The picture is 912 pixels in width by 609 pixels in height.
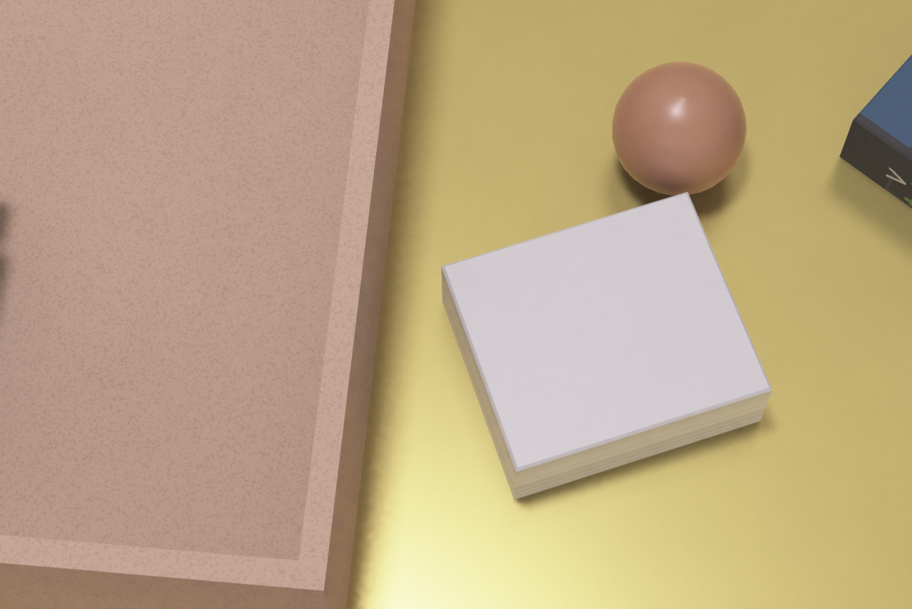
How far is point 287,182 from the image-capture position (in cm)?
64.4

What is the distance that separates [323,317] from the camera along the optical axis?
624mm

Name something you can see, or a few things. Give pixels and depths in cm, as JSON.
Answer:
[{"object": "ball", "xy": [679, 128], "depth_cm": 60.9}]

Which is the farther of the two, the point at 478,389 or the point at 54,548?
the point at 478,389

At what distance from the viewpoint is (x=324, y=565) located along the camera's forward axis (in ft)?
1.70

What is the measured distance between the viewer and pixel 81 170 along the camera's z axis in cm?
64.6

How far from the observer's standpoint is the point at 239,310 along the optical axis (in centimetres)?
62.5

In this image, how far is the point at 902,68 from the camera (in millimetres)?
633

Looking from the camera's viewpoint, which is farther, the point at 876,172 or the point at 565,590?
the point at 876,172

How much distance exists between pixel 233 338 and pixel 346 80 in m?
0.10

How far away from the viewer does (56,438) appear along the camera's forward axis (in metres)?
0.61

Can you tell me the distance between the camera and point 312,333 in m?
0.62

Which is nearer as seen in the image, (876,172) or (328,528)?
(328,528)

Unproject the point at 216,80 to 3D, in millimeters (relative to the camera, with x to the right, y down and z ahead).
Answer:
(-80, -75, 659)

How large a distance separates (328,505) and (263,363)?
104 millimetres

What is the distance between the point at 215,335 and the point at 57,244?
0.06 meters

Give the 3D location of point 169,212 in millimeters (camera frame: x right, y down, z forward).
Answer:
(-93, -30, 639)

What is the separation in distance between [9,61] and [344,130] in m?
0.12
